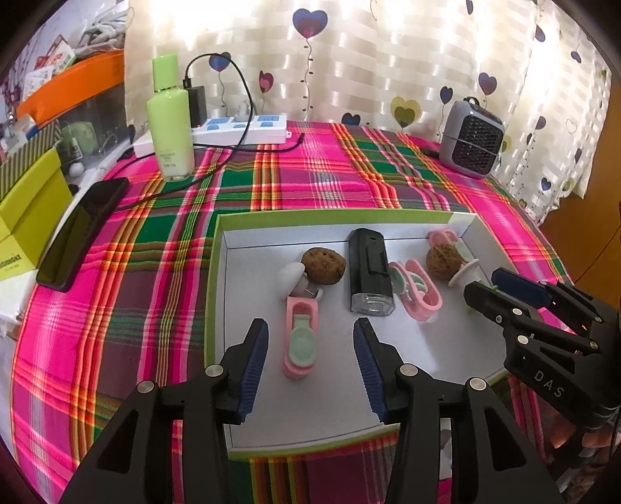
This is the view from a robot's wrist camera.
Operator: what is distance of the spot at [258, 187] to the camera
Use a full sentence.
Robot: The photo places the spot at [258, 187] at a depth of 24.0 cm.
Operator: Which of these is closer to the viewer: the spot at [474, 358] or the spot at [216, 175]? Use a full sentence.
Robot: In the comparison between the spot at [474, 358] and the spot at [216, 175], the closer to the camera is the spot at [474, 358].
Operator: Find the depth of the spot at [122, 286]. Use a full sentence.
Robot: In camera coordinates, the spot at [122, 286] has a depth of 15.0 cm.
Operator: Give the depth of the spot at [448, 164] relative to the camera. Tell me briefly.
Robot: The camera depth at the spot at [448, 164] is 34.2 cm.
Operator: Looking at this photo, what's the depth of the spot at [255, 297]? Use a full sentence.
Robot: Relative to the camera, the spot at [255, 297] sits at a depth of 15.8 cm.
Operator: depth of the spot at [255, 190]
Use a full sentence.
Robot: Measured from the camera, the spot at [255, 190] is 23.6 cm away.
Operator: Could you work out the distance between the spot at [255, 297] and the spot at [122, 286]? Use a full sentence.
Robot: A string stretched from the spot at [255, 297] to the spot at [122, 286] would measure 11.6 cm.
